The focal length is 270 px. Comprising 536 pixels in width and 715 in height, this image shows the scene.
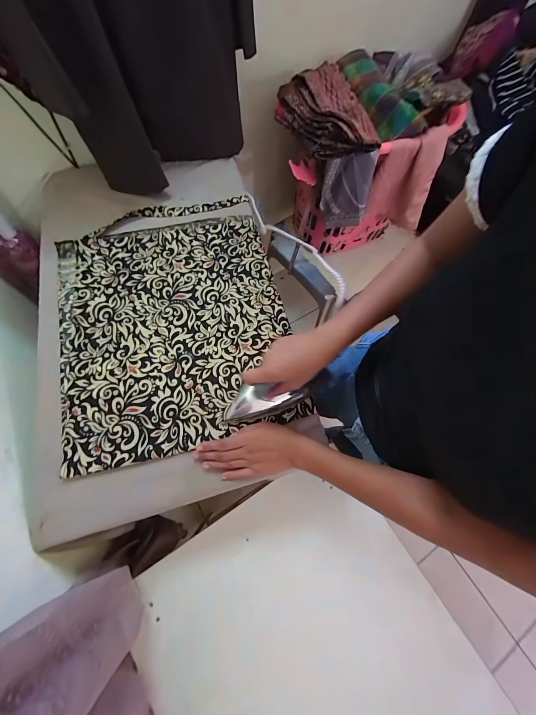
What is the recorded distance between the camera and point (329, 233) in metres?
0.958

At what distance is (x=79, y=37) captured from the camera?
0.416 metres

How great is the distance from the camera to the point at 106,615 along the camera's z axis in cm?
39.2

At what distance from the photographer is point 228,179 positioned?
734 millimetres

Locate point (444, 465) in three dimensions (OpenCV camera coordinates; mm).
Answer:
(222, 135, 338)

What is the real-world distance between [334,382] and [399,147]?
2.053 ft

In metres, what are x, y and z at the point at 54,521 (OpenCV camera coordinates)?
(-0.317, 0.243, 0.398)

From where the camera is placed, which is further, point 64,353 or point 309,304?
point 309,304

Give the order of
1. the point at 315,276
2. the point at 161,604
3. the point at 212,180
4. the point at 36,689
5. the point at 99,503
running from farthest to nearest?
the point at 315,276, the point at 212,180, the point at 161,604, the point at 99,503, the point at 36,689

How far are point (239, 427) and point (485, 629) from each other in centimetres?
133.9

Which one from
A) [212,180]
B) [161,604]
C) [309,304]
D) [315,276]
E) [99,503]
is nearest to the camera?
[99,503]

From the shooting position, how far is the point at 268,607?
0.512 metres

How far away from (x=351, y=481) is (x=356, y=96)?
2.847 ft

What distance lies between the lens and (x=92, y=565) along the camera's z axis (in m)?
0.449

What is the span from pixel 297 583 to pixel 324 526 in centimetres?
12.0

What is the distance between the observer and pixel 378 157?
2.265 ft

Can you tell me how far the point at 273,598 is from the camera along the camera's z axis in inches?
20.67

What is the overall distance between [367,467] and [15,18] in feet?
2.651

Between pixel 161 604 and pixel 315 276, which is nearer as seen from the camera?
pixel 161 604

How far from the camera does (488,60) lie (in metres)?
0.825

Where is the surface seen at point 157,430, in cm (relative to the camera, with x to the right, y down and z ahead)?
(-18.8, 12.4, 45.9)

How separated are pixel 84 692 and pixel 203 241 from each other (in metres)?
0.706

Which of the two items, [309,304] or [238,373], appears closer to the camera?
[238,373]
